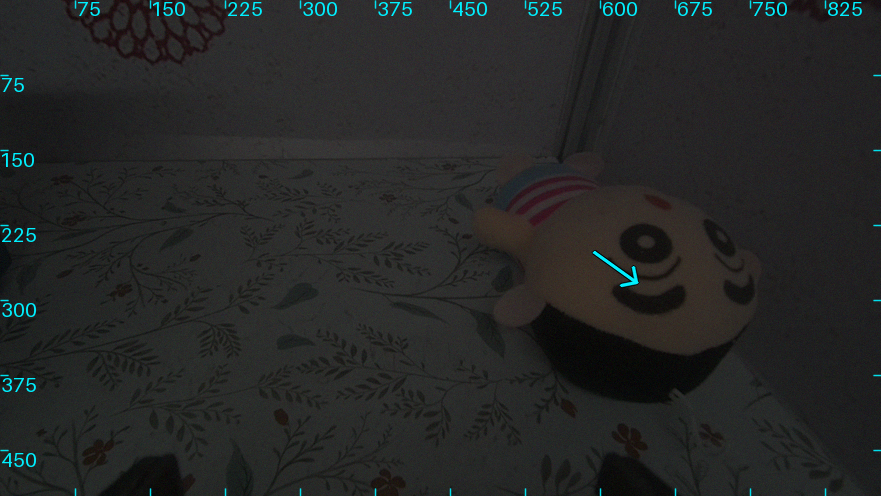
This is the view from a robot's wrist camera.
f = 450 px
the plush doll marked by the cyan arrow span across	10.7 centimetres
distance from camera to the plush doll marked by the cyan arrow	21.4 centimetres
